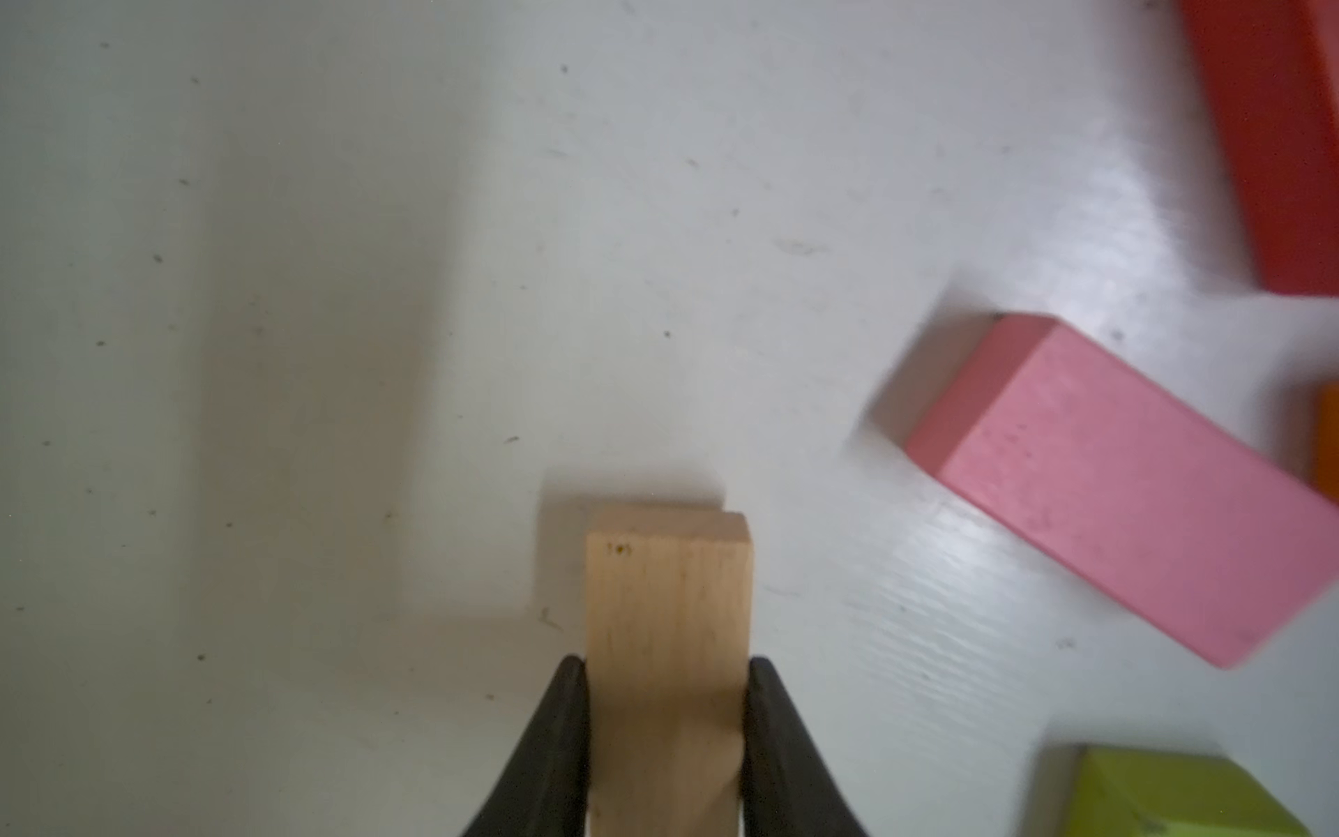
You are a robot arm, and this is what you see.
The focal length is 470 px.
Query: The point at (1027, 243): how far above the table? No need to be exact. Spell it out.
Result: Zero centimetres.
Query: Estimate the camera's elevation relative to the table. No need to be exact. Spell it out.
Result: Nine centimetres.
